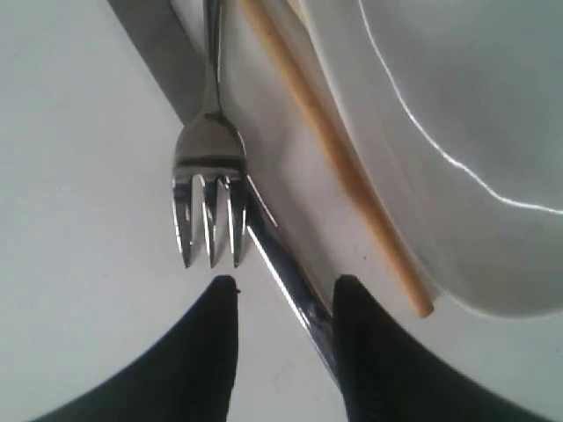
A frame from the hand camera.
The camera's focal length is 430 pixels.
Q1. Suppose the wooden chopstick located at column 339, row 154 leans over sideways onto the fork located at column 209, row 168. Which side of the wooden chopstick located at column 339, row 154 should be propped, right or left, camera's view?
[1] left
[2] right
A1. 1

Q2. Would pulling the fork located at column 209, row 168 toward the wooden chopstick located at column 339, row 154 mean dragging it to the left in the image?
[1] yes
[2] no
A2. 2

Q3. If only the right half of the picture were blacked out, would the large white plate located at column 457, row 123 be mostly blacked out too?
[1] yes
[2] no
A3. 1

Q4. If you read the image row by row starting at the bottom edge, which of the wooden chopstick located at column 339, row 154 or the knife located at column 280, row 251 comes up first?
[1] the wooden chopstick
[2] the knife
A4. 2

